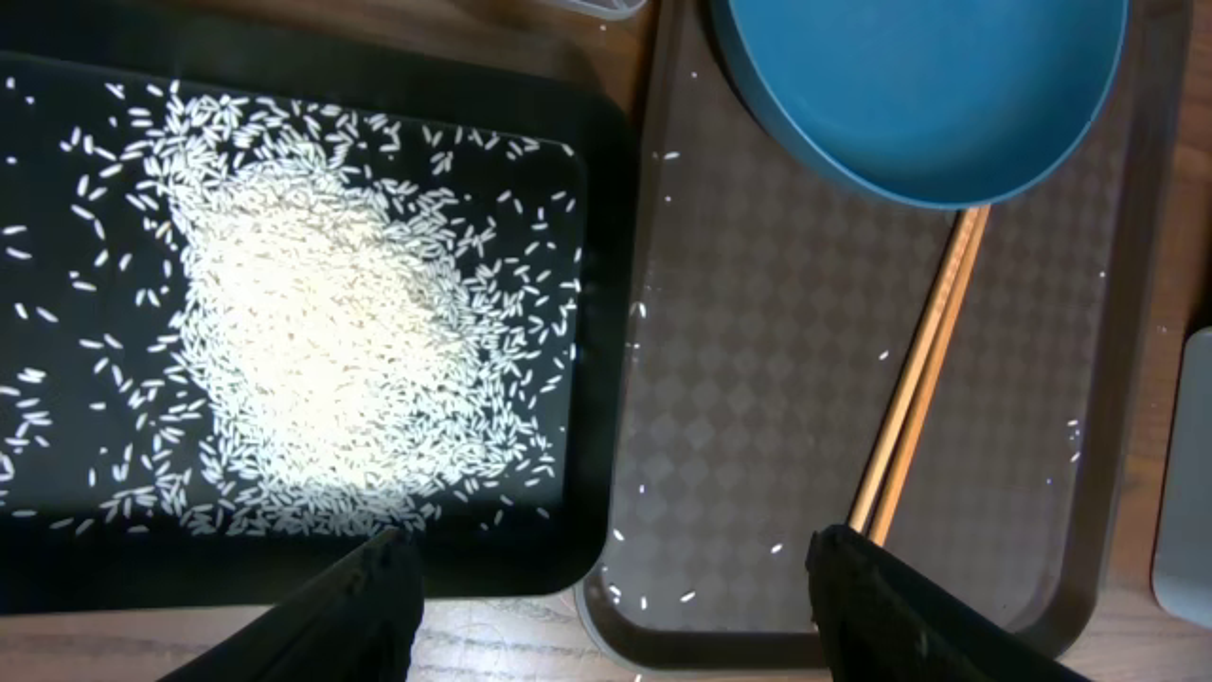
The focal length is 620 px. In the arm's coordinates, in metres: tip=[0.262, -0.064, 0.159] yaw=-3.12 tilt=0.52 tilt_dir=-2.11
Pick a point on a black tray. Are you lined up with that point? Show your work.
Black tray: at (158, 569)
Where the gripper would land: (491, 413)
Offset right in the image ≈ -0.116 m
Offset up in the image ≈ -0.050 m
Image right, in the arm's axes = (cos(yaw), sin(yaw)) = (cos(-3.12), sin(-3.12)) = (-1.000, -0.022)
Image up, in the arm's axes = (-sin(yaw), cos(yaw)) = (0.022, -1.000)
Move = offset right · image right + offset up · image up = -0.116 · (-1.000, -0.022) + (-0.050) · (0.022, -1.000) = (0.115, 0.053) m
Target = tip + move = (0.262, -0.064) + (0.115, 0.053) = (0.377, -0.011) m
Distance to move = √(0.115² + 0.053²) = 0.127 m
Lined up (within 0.02 m)? 0.127 ≥ 0.02, so no
